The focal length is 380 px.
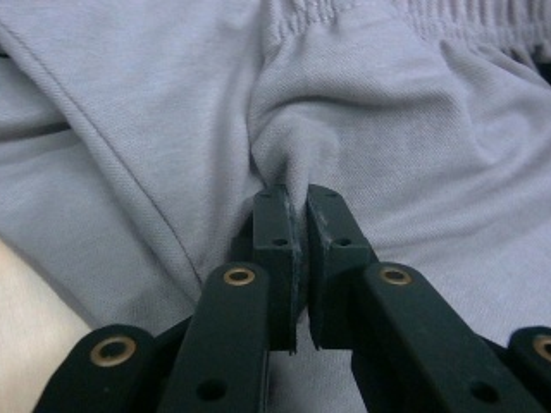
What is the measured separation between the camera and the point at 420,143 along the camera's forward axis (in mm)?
122

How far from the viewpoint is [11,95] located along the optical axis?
3.92 inches

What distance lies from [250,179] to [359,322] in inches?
2.12

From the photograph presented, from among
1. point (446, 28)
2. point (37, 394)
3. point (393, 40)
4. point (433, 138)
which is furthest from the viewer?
point (446, 28)

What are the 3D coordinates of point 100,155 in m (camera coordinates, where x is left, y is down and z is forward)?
(0.045, -0.013, 0.095)

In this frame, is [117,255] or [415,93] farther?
[415,93]

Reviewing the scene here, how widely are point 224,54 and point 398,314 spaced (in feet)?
0.36

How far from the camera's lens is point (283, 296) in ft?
0.26

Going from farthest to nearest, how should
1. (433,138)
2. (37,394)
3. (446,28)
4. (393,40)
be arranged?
(446,28)
(393,40)
(433,138)
(37,394)

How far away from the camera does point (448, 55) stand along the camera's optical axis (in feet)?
0.54

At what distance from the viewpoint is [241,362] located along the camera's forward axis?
53mm

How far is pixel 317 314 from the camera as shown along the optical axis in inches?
3.25

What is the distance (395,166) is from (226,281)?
7.0 centimetres

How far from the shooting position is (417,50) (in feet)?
0.48

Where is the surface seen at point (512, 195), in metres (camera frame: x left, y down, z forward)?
(-0.077, -0.004, 0.125)

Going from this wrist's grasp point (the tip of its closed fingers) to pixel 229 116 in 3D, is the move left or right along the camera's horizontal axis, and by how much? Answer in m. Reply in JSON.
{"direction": "left", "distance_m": 0.019}

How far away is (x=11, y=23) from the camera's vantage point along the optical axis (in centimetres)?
9.9

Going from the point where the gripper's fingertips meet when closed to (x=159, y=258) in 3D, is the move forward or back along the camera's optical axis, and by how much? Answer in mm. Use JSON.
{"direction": "back", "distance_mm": 21}

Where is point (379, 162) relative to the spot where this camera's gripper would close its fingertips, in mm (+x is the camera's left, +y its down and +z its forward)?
(-27, -21, 3)

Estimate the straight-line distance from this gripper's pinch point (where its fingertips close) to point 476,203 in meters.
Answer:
0.06

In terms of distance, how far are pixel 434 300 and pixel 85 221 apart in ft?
0.27

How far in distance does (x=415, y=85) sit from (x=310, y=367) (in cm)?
9.7

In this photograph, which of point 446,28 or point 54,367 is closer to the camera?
point 54,367

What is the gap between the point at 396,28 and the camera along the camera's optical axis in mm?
155

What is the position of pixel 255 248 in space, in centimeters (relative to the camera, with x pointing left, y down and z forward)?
(0.4, 0.9, 7.9)

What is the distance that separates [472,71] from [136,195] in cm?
14.3
